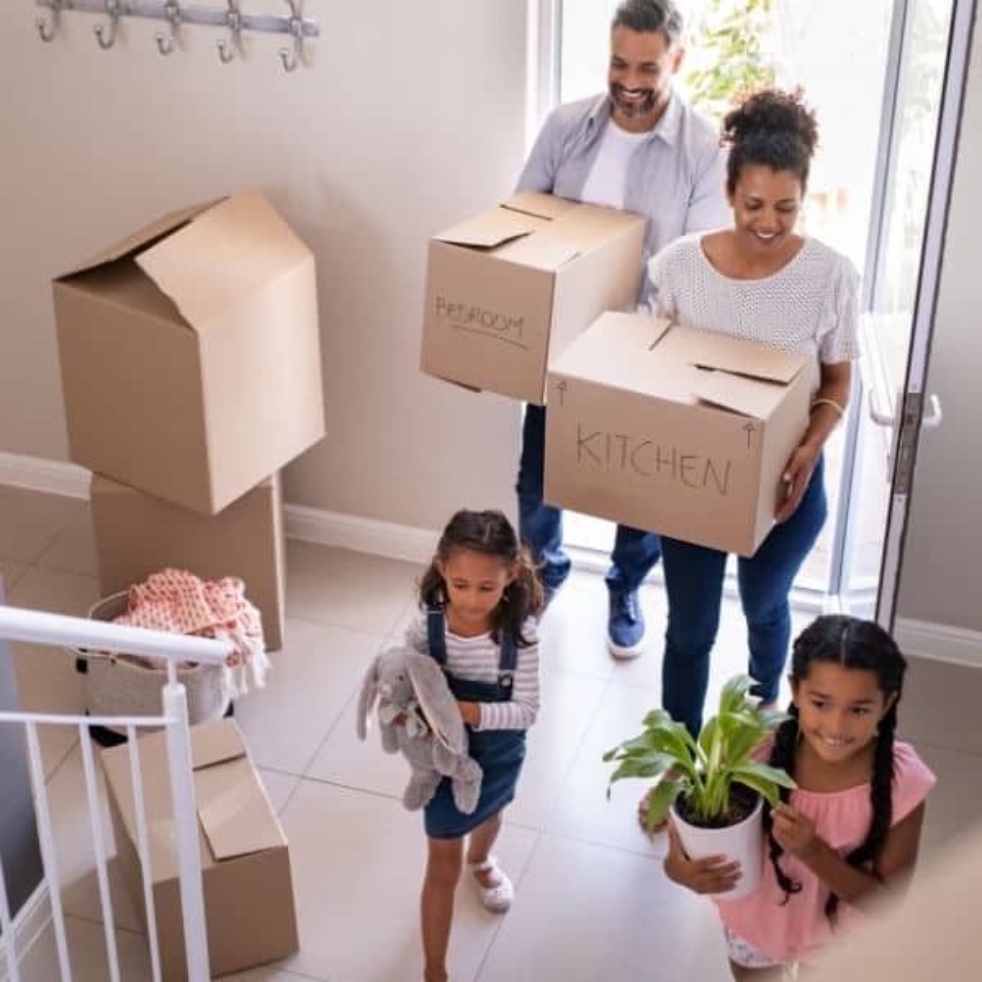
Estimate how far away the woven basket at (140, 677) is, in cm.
279.5
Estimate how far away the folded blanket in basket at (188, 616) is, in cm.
290.2
